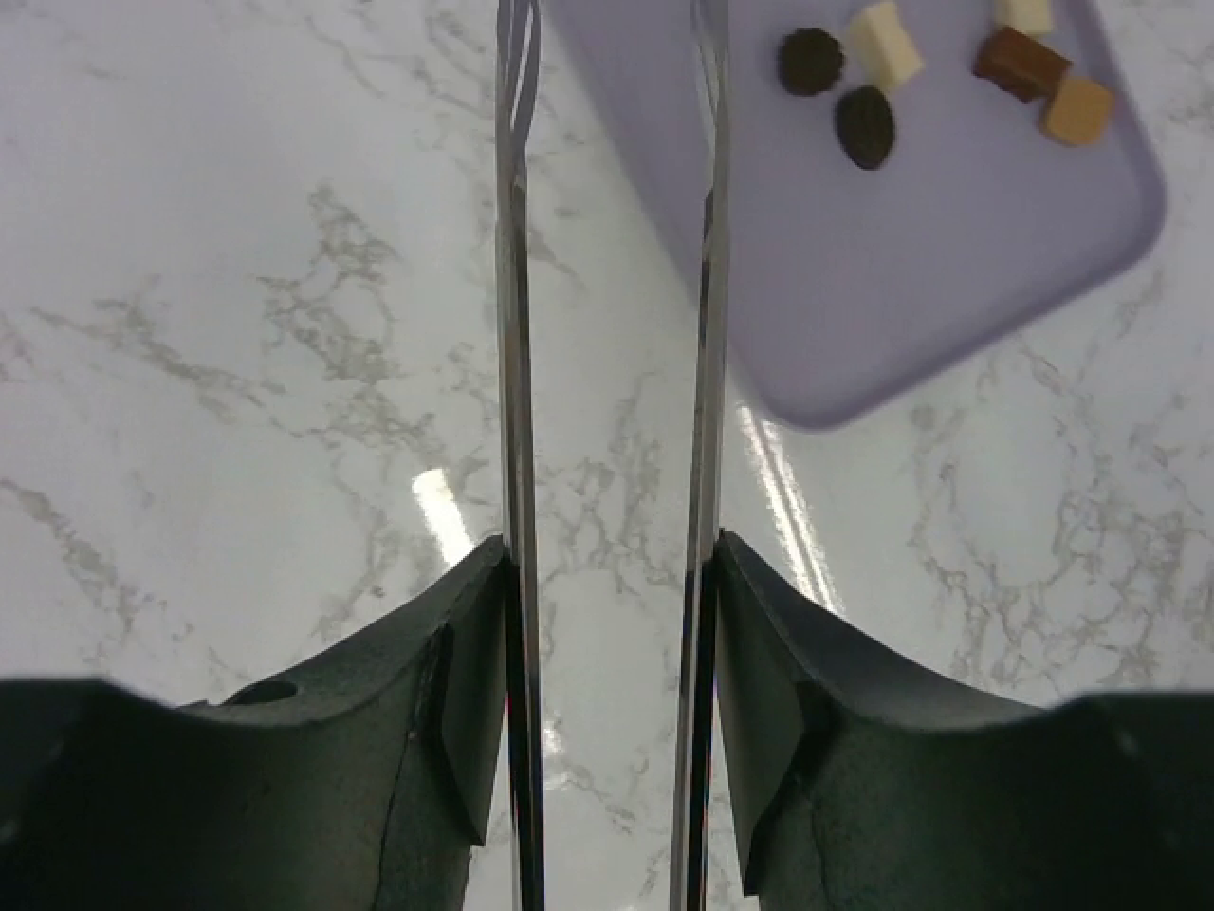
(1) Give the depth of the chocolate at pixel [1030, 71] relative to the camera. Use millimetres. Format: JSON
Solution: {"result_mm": 330}
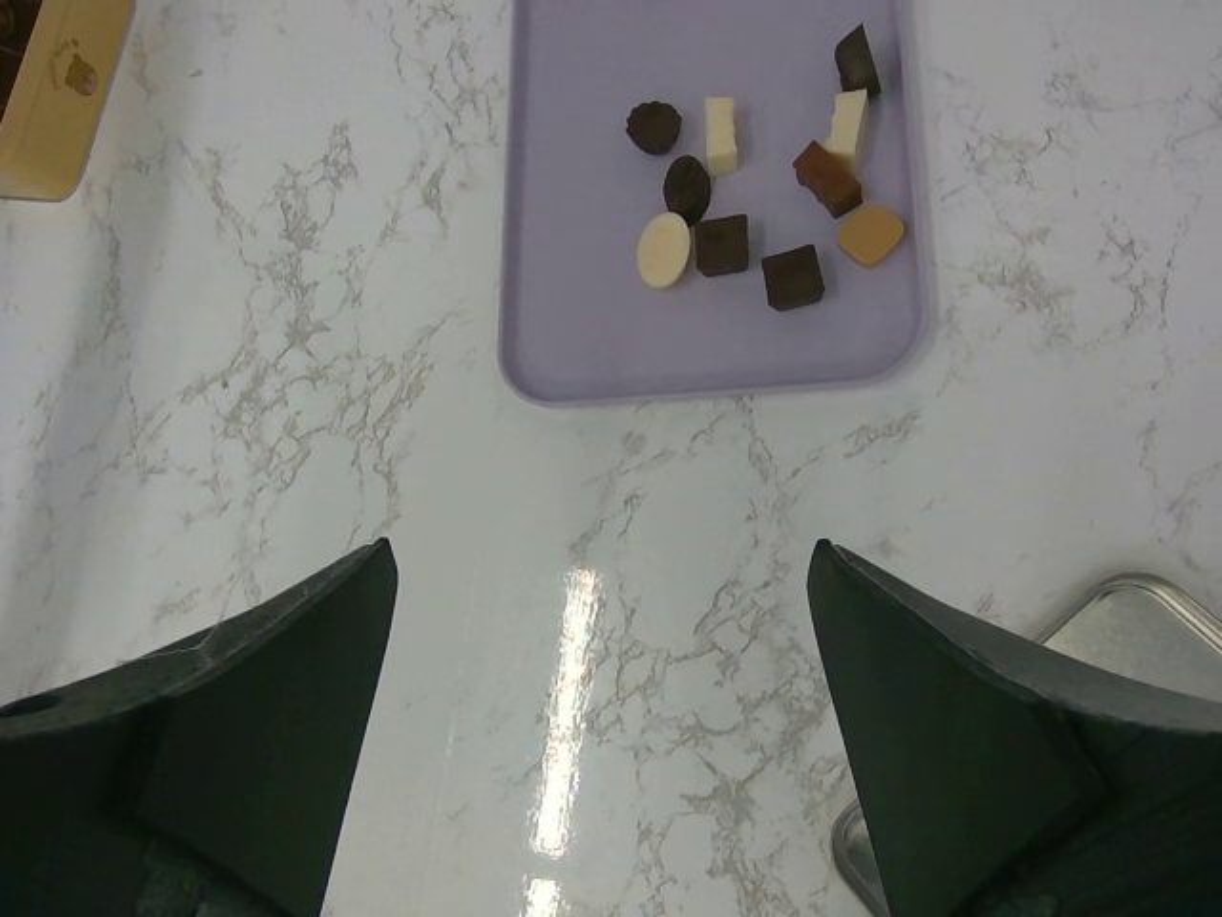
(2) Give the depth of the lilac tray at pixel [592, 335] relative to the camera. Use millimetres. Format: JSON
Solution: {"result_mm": 409}
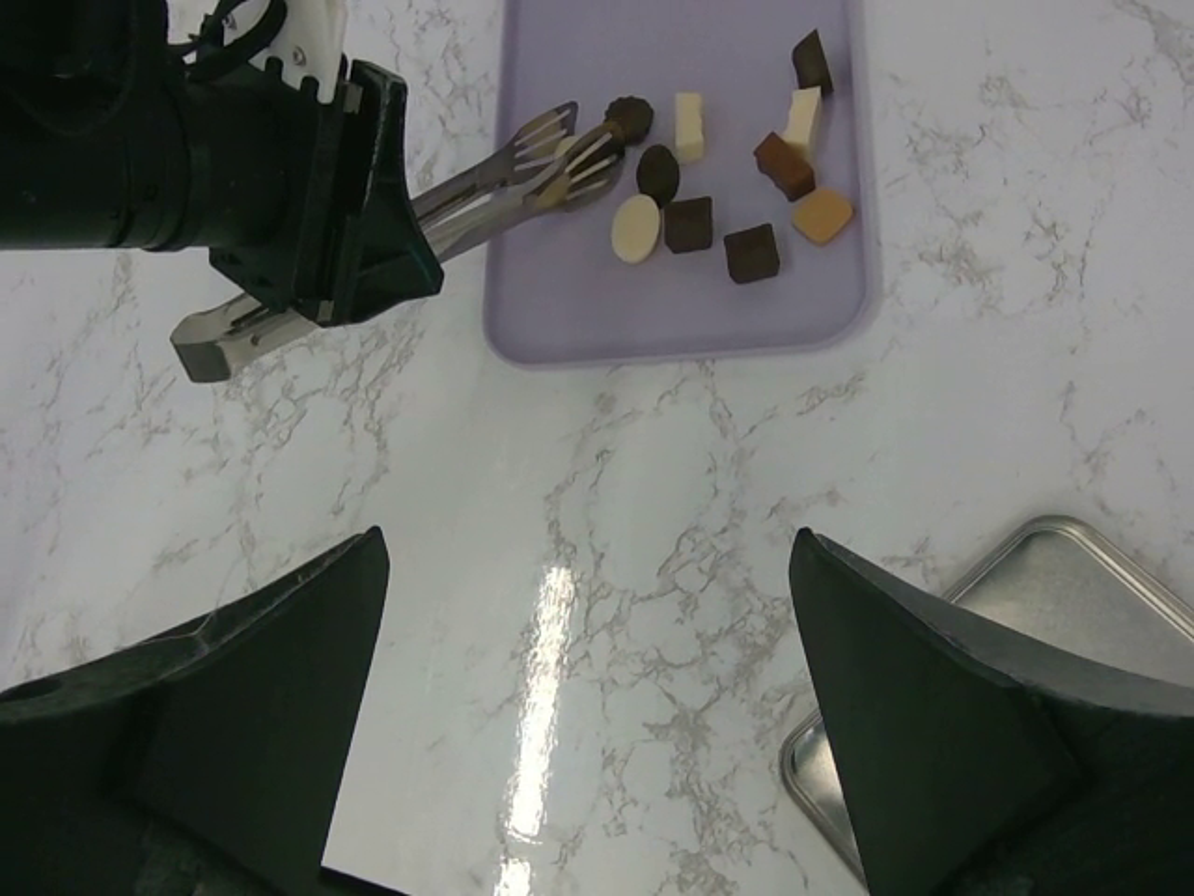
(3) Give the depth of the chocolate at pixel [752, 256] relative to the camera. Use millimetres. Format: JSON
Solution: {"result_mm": 391}
